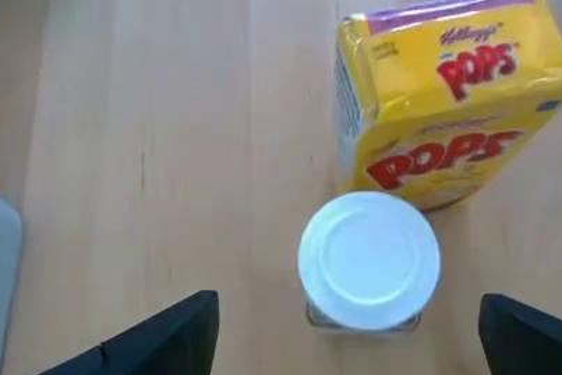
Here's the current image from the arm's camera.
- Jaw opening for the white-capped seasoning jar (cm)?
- 4.5cm or so.
